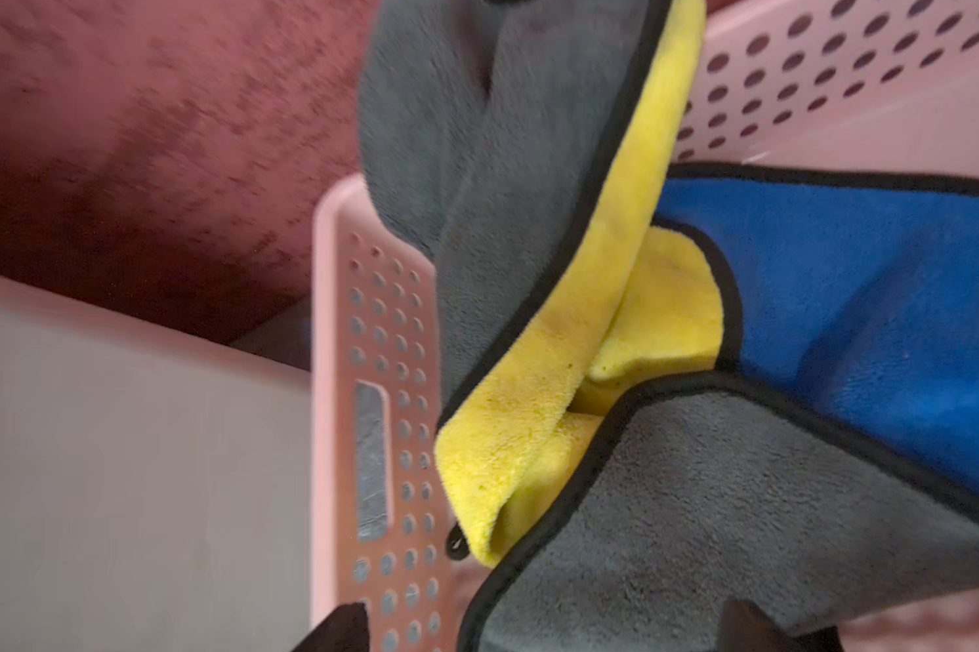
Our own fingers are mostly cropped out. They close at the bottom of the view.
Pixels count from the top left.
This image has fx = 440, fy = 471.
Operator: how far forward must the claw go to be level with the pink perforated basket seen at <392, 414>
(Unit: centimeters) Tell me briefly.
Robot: Roughly 13.8 centimetres ahead of the tips.
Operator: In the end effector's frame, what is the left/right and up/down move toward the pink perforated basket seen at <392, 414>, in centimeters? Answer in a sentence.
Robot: Shift 7.8 centimetres to the left and 3.0 centimetres down.
